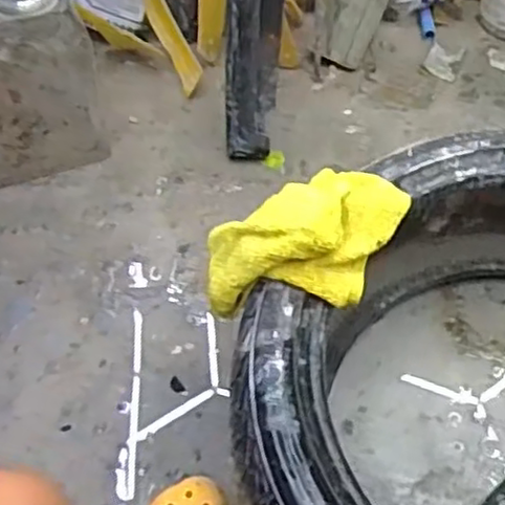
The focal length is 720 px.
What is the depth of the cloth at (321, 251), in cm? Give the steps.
Endpoints: (208, 237), (392, 237)
Actual size: about 19.8 cm
Size in pixels = 392 - 208 = 184 px
Depth = focal length * actual size / size in pixels = 720 * 19.8 / 184 = 77.5 cm
